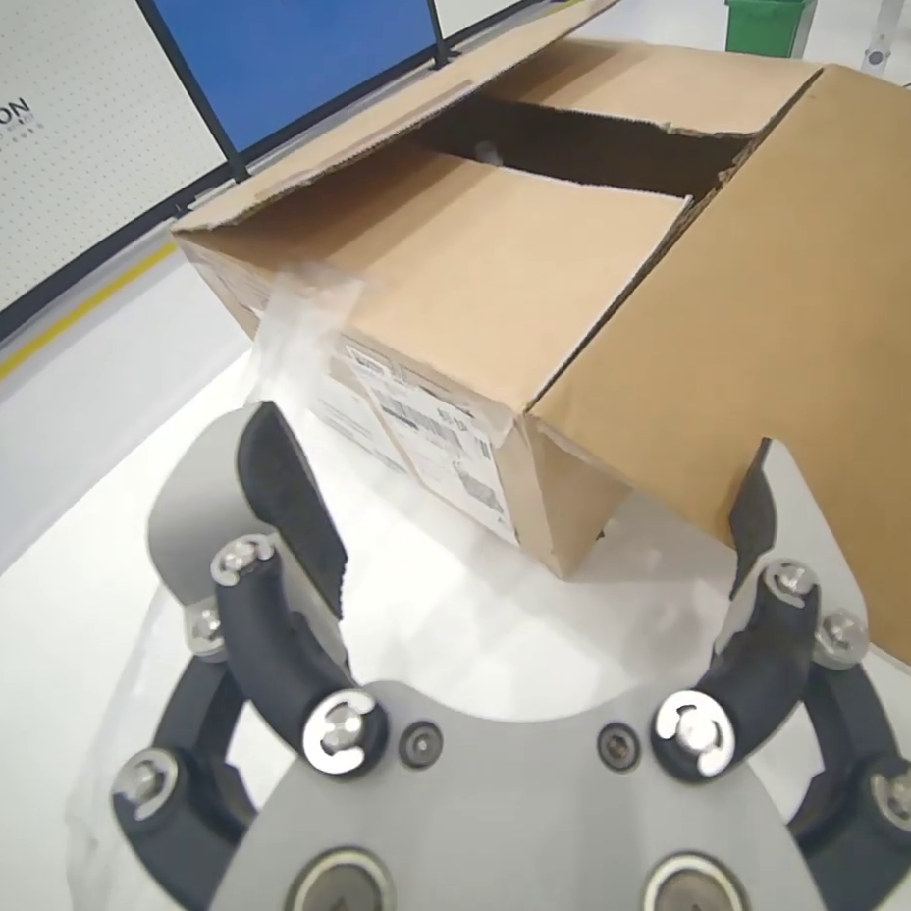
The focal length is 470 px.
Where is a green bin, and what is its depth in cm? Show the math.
Position in the image: (763, 13)
Edges: (728, 11), (811, 21)
Size in the image = √((811 - 728)² + (21 - 11)²) = 84 px
True size ≈ 26.7 cm
Distance from the camera = focal length × true size / size in the image = 470 × 26.7 / 84 = 149.4 cm
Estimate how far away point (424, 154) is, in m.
0.236
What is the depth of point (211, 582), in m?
0.076
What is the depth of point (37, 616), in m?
0.297
